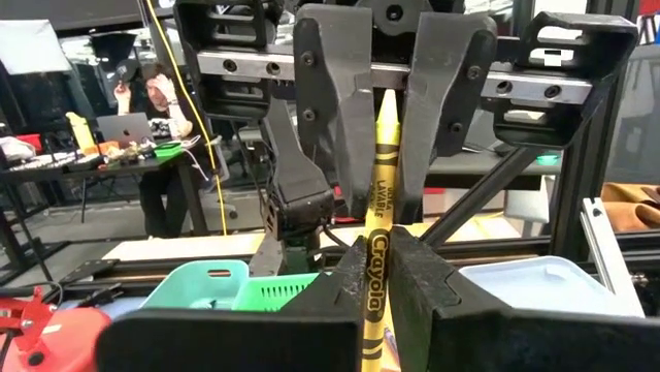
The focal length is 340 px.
Prompt: From this vantage point, how far off is the point at [357, 150]?
Response: 9.4cm

Prompt: Next: the point at [268, 352] or the point at [342, 109], which is closer to the camera?
Response: the point at [268, 352]

Prompt: Between the point at [592, 131] and the yellow crayon at pixel [381, 186], what's closest to the camera?
Response: the yellow crayon at pixel [381, 186]

Prompt: Camera distance of the point at [293, 270]?
Response: 45.7cm

